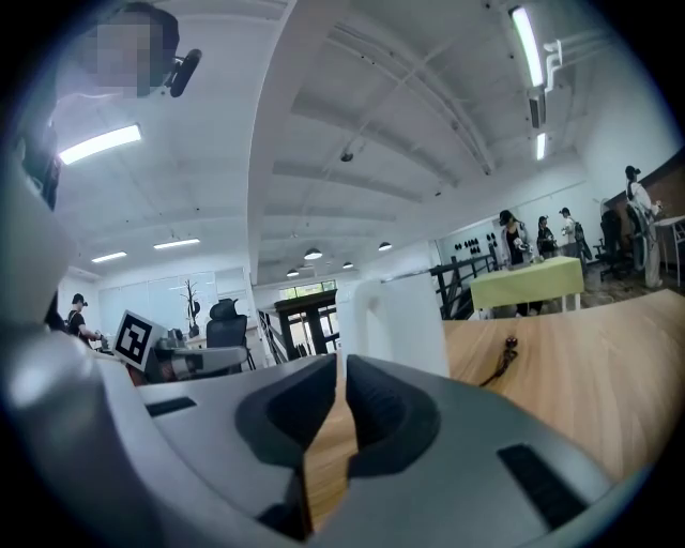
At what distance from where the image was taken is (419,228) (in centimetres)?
656.6

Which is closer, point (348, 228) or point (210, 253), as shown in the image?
point (210, 253)

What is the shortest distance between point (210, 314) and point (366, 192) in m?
4.932

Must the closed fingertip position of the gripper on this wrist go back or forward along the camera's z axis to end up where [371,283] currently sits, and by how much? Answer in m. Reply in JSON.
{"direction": "forward", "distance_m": 0.093}

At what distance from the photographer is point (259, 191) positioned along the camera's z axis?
147.7 cm

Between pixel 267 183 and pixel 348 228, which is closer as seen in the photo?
pixel 267 183

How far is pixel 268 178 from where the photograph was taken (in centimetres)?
134.3

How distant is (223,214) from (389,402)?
5098 millimetres

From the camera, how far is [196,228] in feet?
11.835

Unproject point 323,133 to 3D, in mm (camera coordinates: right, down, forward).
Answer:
(-383, -2638, 2417)

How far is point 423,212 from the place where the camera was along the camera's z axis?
607.4 centimetres

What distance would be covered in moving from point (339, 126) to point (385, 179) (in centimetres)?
255.0

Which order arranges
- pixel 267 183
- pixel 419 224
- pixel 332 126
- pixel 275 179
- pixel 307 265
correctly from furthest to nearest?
pixel 307 265 → pixel 419 224 → pixel 275 179 → pixel 332 126 → pixel 267 183

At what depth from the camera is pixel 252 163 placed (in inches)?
43.09

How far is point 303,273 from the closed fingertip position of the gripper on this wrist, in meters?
7.664

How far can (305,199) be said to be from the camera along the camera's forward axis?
14.255 feet

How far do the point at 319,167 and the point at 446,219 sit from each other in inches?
205.46

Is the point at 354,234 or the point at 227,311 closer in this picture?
the point at 227,311

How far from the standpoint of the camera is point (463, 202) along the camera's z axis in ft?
15.958

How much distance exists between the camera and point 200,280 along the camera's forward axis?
13.617 ft

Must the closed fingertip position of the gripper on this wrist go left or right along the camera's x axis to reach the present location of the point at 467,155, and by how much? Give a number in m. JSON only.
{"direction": "right", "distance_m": 3.448}

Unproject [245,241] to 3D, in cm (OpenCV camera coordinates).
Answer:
(-342.5, -116.5, 502.4)

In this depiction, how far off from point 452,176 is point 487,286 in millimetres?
4871

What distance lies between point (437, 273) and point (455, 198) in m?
5.436

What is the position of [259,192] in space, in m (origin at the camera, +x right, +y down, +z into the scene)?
(-0.904, -0.883, 1.492)

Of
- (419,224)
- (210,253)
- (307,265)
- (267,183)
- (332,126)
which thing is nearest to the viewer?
(267,183)

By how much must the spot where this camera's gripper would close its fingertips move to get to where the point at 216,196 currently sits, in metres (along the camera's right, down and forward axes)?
(-3.071, -1.949, 2.954)
